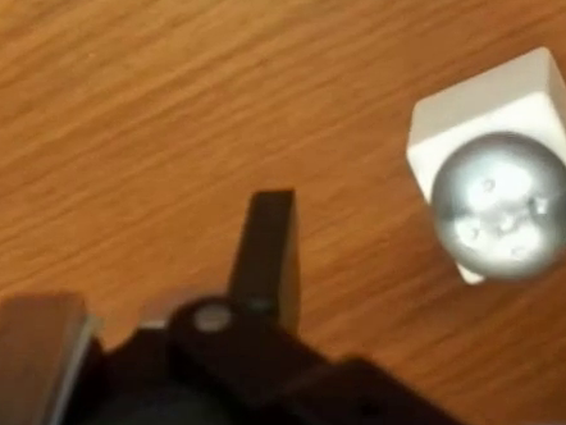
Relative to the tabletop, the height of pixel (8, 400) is 6 inches.
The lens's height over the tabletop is 9 inches.
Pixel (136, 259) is 0 inches above the tabletop.
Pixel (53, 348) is 6 inches above the tabletop.
